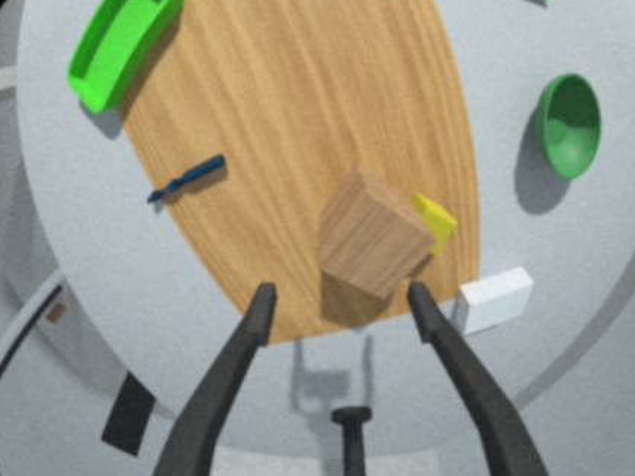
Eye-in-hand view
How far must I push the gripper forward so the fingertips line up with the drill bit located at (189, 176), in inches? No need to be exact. 3 inches.
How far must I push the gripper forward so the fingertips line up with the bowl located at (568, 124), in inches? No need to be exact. 3 inches.
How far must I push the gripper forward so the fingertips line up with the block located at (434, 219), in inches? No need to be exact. 2 inches.
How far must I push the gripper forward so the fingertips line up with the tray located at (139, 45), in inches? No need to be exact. 3 inches.
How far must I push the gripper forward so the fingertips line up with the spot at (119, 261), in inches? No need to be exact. 4 inches.
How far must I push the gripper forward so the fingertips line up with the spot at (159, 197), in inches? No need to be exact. 3 inches.
